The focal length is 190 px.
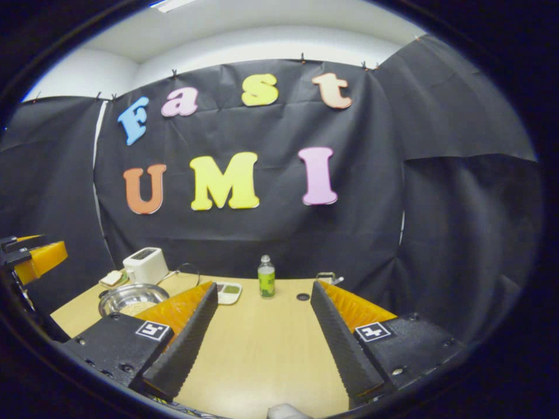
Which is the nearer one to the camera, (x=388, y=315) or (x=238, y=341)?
(x=388, y=315)

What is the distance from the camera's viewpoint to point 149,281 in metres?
0.620

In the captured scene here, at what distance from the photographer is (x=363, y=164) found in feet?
2.772

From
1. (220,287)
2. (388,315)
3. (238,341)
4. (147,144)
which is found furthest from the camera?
(147,144)

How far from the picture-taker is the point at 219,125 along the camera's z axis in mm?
865

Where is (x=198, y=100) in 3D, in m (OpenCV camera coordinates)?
(-0.459, -0.739, 0.840)

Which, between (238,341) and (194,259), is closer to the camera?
(238,341)

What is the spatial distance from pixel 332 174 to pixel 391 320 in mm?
855

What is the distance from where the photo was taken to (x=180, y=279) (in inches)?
29.34

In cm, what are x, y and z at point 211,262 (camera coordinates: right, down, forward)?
(-36.3, 32.7, 91.8)

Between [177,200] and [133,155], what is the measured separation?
451 millimetres

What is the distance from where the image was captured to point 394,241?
86.9cm

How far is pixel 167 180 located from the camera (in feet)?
2.818

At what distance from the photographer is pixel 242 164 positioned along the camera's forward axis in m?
0.891

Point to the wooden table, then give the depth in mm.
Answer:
(262,350), 387 mm

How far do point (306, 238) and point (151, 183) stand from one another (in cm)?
89.5

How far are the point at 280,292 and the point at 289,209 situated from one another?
1.430 ft

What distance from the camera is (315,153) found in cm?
86.0
